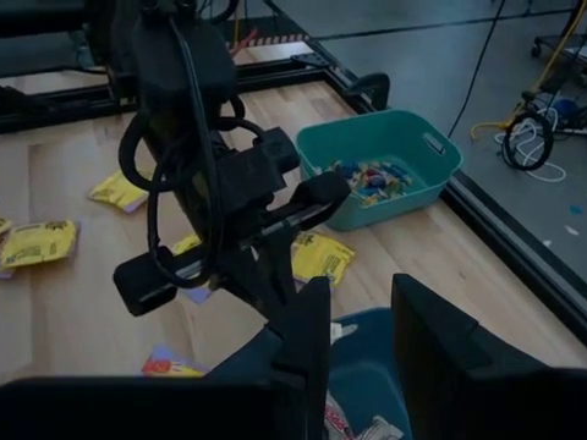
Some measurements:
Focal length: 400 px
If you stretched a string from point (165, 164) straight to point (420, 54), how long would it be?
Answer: 10.1 feet
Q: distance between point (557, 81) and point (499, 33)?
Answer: 3.3 feet
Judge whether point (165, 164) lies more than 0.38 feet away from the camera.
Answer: Yes
